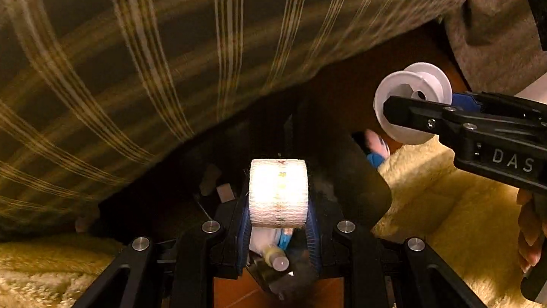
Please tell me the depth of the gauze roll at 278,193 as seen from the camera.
9.5cm.

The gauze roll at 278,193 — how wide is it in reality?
2.6cm, roughly.

